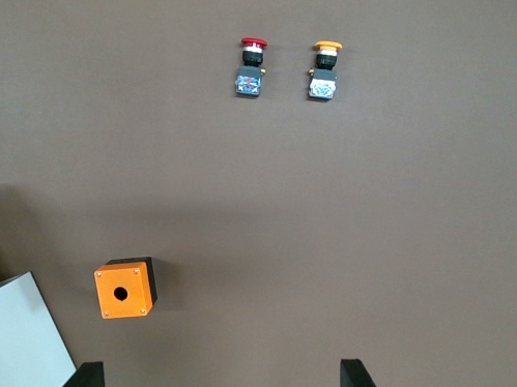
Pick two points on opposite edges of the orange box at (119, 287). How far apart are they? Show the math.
Physical size ≈ 8.6 cm
Endpoints: (97, 289), (154, 286)
Size in pixels = √((154 − 97)² + (289 − 286)²) = 57 px
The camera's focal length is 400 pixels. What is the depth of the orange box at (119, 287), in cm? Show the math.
Distance = focal length × physical size ÷ size in pixels = 400 × 8.6 ÷ 57 = 60.4 cm
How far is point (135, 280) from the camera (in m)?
0.606
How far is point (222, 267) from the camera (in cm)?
66.1
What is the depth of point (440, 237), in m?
0.633
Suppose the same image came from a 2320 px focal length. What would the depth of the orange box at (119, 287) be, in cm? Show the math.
Distance = focal length × physical size ÷ size in pixels = 2320 × 8.6 ÷ 57 = 350.0 cm
